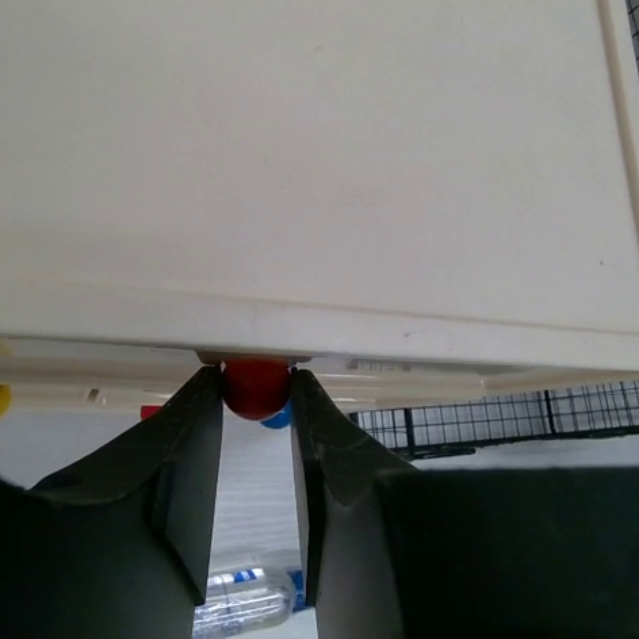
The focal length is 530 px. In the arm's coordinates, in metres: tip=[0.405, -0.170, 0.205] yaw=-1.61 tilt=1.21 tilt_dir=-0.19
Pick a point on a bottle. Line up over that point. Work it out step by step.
Bottle: pixel (251, 599)
Going straight down, the gripper lands at: (253, 379)
Offset right in the image ≈ 0.066 m
Offset up in the image ≈ -0.097 m
Image right, in the arm's axes = (cos(yaw), sin(yaw)) = (cos(-1.61), sin(-1.61)) = (-0.039, -0.999)
Image up, in the arm's axes = (-sin(yaw), cos(yaw)) = (0.999, -0.039)
Move = offset right × image right + offset up × image up = 0.066 × (-0.039, -0.999) + (-0.097) × (0.999, -0.039) = (-0.099, -0.062) m
New position = tip + move = (0.405, -0.170) + (-0.099, -0.062) = (0.306, -0.232) m
Length of the move = √((-0.099)² + (-0.062)²) = 0.117 m
Already lined up (within 0.02 m)? 0.117 ≥ 0.02, so no
